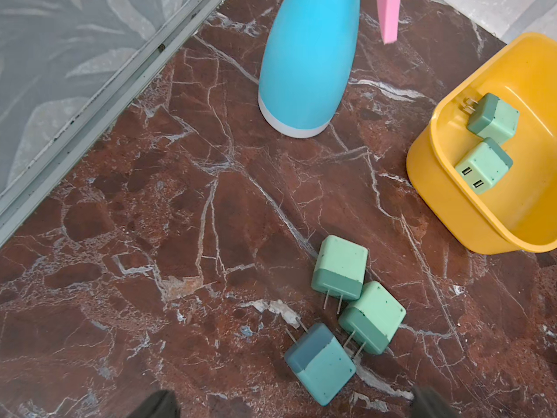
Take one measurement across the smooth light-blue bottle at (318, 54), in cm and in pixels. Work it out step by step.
True size: about 7.3 cm
Opposite edges: (267, 42), (352, 63)
Apparent size = sqrt((352 - 267)^2 + (63 - 42)^2) = 88 px
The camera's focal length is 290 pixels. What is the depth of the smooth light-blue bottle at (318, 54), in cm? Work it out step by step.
Depth = focal length * true size / apparent size = 290 * 7.3 / 88 = 24.1 cm
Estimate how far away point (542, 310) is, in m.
0.322
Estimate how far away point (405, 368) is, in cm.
27.4
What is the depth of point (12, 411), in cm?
20.7
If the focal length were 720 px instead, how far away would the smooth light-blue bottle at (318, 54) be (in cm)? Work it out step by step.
Depth = focal length * true size / apparent size = 720 * 7.3 / 88 = 59.7 cm
